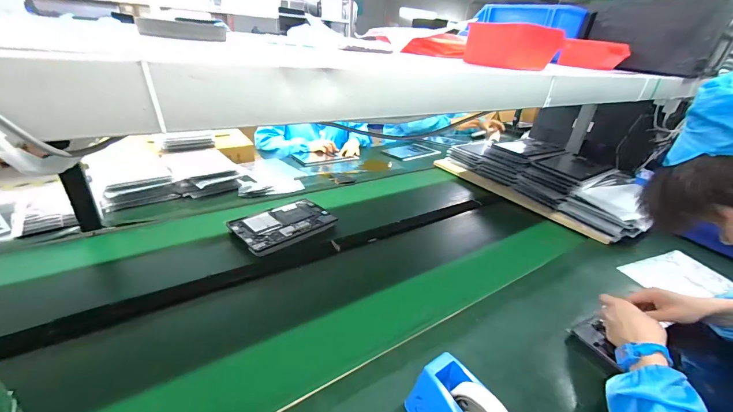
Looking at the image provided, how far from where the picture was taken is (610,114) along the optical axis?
1.393m

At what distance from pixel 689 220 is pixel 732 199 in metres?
0.064

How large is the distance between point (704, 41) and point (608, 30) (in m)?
0.232

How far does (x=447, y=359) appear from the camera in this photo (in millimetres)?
461

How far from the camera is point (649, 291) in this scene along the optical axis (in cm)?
63.9

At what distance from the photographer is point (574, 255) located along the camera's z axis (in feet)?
3.079

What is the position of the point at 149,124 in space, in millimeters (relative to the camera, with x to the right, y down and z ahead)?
(-155, -58, 231)

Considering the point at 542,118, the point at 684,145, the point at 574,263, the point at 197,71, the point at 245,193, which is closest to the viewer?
the point at 197,71

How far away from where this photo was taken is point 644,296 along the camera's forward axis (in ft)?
2.133

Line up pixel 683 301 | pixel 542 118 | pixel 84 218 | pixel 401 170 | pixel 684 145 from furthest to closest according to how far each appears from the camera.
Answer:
pixel 542 118 > pixel 401 170 > pixel 84 218 > pixel 683 301 > pixel 684 145

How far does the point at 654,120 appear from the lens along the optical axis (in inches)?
47.61

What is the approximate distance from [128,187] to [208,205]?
0.688 ft

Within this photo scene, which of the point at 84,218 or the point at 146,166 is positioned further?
the point at 146,166

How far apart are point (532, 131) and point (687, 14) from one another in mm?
871

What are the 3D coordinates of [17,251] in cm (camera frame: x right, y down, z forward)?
(-82.9, 10.7, 76.5)

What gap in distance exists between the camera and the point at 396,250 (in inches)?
35.01

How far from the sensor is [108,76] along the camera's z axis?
0.201 meters

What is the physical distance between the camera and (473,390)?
41.7cm

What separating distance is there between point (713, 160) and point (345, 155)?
1210mm

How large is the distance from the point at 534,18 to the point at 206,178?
1.147 meters

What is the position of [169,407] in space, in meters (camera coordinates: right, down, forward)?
(-0.279, 0.286, 0.459)

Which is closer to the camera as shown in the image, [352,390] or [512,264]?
[352,390]

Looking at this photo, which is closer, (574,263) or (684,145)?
(684,145)
